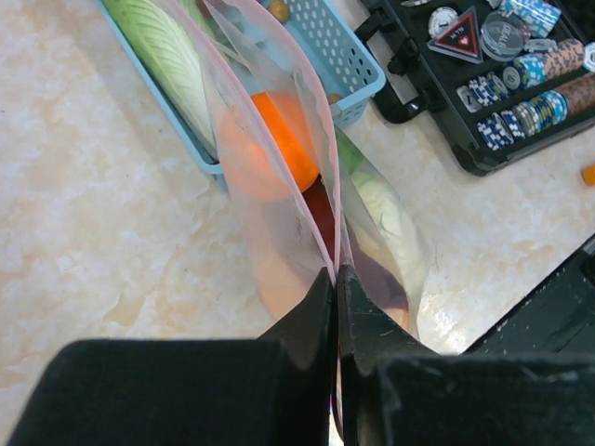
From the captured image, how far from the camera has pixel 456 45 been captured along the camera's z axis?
0.466 meters

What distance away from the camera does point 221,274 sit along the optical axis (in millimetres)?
430

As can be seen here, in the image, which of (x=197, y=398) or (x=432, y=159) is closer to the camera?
(x=197, y=398)

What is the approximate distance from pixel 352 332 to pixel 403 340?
1.1 cm

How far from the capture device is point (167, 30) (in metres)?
0.386

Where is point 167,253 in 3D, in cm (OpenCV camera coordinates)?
(-13.4, 3.2, 43.5)

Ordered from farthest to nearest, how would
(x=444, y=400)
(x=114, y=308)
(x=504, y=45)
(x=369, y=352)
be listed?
(x=504, y=45) → (x=114, y=308) → (x=369, y=352) → (x=444, y=400)

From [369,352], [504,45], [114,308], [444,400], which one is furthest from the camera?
[504,45]

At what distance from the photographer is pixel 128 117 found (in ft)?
1.565

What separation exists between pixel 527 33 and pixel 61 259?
579 mm

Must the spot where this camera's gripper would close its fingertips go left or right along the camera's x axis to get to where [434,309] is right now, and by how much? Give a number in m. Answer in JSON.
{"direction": "right", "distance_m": 0.134}

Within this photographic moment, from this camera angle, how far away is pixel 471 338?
16.44 inches

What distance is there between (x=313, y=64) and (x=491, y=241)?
0.304m

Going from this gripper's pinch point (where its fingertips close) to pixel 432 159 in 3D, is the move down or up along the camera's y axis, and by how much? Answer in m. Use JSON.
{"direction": "up", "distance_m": 0.097}

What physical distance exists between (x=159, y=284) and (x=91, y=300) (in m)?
0.065

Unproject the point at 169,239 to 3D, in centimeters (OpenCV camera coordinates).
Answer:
(-13.3, 1.7, 43.9)

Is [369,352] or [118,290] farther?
[118,290]

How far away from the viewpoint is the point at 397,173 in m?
0.469

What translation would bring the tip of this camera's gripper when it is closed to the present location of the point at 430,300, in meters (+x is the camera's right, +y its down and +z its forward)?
(0.131, 0.066, 0.280)

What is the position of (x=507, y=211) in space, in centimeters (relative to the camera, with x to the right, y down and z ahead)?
(25.3, -1.4, 46.1)

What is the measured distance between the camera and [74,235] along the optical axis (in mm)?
437

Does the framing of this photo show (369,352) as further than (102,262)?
No

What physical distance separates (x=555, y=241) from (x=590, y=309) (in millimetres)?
86

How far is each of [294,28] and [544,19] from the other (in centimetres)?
30.9

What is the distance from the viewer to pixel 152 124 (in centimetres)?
47.6

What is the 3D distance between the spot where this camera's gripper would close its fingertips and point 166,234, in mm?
329

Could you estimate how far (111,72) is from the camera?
0.493 meters
